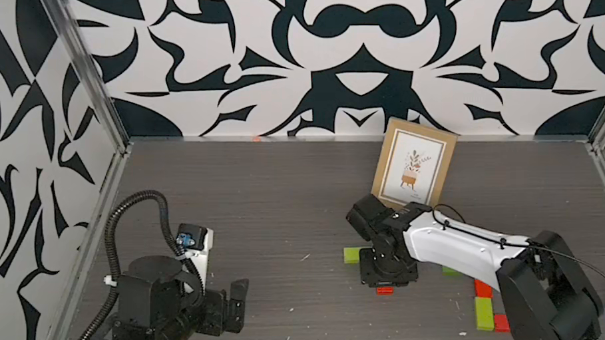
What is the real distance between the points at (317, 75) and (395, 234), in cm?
53.4
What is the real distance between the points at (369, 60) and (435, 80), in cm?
16.6
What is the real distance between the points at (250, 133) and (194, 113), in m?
0.140
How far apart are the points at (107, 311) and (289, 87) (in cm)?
73.1
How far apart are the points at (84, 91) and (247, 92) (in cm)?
35.6
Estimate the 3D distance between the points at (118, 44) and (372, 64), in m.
0.542
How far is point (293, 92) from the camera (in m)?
1.173
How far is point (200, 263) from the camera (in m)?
0.657
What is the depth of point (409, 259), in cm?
72.6
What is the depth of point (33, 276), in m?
0.939
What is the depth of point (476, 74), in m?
1.138
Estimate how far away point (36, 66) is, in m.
0.941
